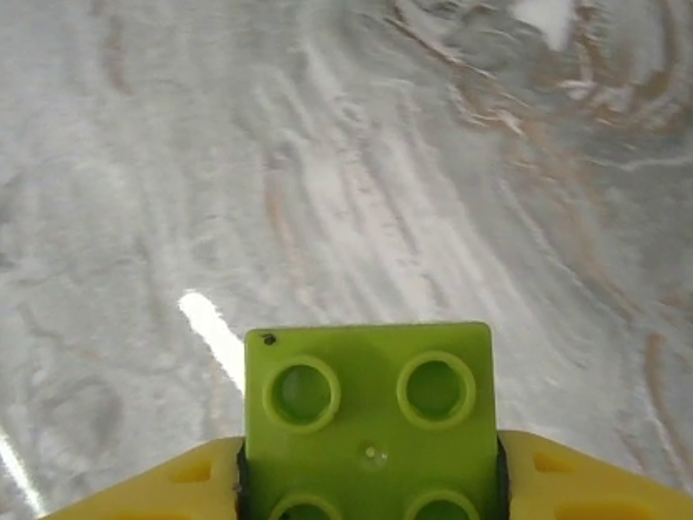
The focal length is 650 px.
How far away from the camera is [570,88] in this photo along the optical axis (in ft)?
0.651

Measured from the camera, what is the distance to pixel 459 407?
0.080m

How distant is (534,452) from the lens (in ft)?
0.274

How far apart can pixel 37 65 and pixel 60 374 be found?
0.132 metres

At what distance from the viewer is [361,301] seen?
0.713 feet

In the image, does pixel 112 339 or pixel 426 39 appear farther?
pixel 112 339

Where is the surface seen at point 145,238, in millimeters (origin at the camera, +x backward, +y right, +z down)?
(-250, -77, -8)

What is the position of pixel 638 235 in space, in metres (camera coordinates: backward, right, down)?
(-0.189, 0.086, -0.007)

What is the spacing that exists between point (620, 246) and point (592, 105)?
0.146 ft

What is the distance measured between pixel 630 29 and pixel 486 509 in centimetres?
16.9

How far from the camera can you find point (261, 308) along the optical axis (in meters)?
0.230

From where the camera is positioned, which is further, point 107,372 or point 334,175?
point 107,372

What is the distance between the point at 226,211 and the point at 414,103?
78 mm

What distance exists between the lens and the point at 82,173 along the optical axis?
0.864 feet

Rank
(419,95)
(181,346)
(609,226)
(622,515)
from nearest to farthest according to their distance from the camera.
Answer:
1. (622,515)
2. (609,226)
3. (419,95)
4. (181,346)

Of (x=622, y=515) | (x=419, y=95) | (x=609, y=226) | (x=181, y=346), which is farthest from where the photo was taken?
(x=181, y=346)

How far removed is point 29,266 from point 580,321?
0.704 ft

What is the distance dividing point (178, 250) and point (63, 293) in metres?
0.055

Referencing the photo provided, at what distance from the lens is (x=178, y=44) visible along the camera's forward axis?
252 mm

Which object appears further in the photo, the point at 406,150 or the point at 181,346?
the point at 181,346

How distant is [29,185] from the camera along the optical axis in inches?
10.74

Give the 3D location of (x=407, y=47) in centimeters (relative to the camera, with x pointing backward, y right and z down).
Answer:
(-21.9, 2.1, -7.3)

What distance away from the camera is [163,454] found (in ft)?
0.784
